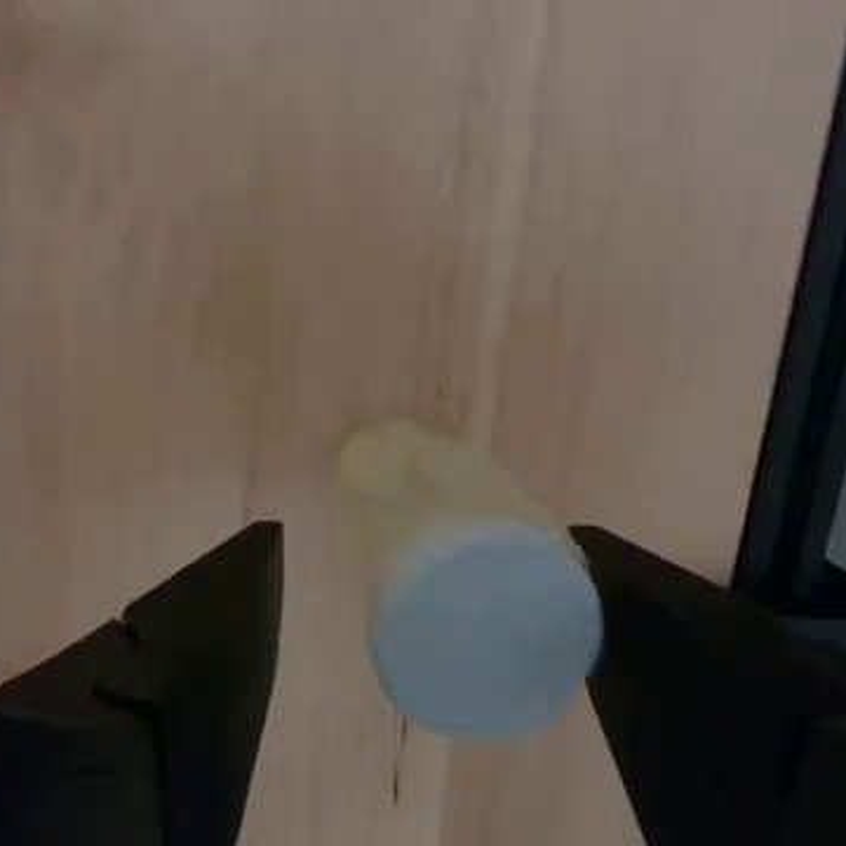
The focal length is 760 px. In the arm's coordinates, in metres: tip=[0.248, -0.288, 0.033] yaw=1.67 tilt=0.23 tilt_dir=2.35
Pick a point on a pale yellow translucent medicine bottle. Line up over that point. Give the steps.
Pale yellow translucent medicine bottle: at (487, 623)
Spot straight below the gripper: (436, 563)
Offset right in the image ≈ -0.001 m
Offset up in the image ≈ 0.002 m
Image right, in the arm's axes = (cos(yaw), sin(yaw)) = (cos(1.67), sin(1.67)) = (-0.099, 0.995)
Image up, in the arm's axes = (-sin(yaw), cos(yaw)) = (-0.995, -0.099)
Move = offset right × image right + offset up × image up = -0.001 × (-0.099, 0.995) + 0.002 × (-0.995, -0.099) = (-0.002, -0.001) m
Goal = tip + move = (0.248, -0.288) + (-0.002, -0.001) = (0.246, -0.289) m
Distance to move = √((-0.002)² + (-0.001)²) = 0.002 m
Lined up to begin with (within 0.02 m)? 0.002 < 0.02, so yes
